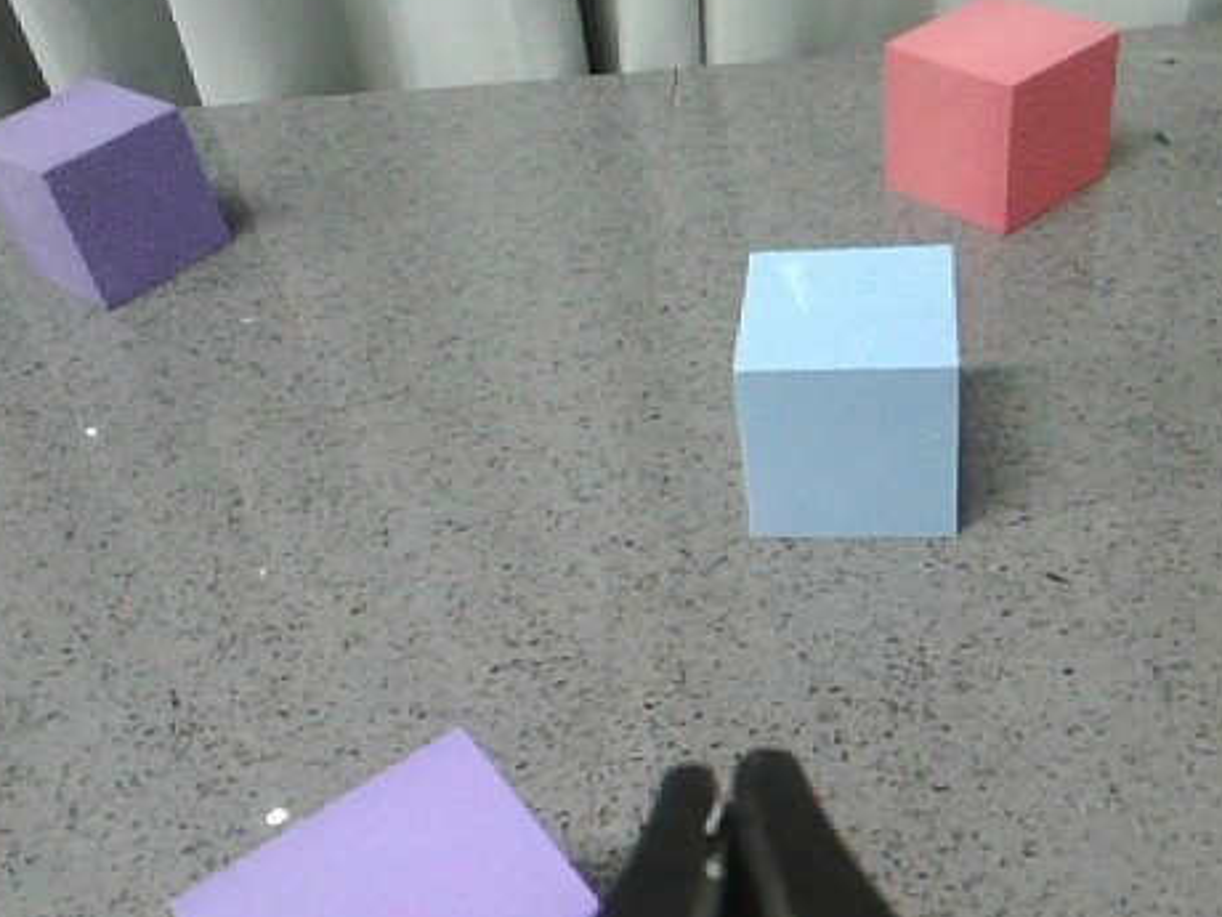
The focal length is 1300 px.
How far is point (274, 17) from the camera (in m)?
0.640
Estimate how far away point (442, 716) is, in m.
0.345
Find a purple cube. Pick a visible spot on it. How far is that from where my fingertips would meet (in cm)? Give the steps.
Where the fingertips would meet: pixel (753, 860), depth ≈ 11.7 cm
Purple cube: pixel (94, 171), depth ≈ 49.1 cm
Ahead = object depth - fingertip depth = 49.1 - 11.7 = 37.4 cm
Right of the fingertips ≈ -23.6 cm
Down from the fingertips ≈ -15.5 cm
Total distance = √(ahead² + right² + down²) = √(37.4² + (-23.6)² + (-15.5)²) = 46.9 cm
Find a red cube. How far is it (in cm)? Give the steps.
Pixel: (1002, 86)
Edge pixels: (889, 106), (1109, 121)
Size in the image = √((1109 - 889)² + (121 - 106)²) = 221 px
Physical size ≈ 8.3 cm
Distance from the camera = focal length × physical size / size in the image = 1300 × 8.3 / 221 = 48.8 cm
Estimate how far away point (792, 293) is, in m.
0.370
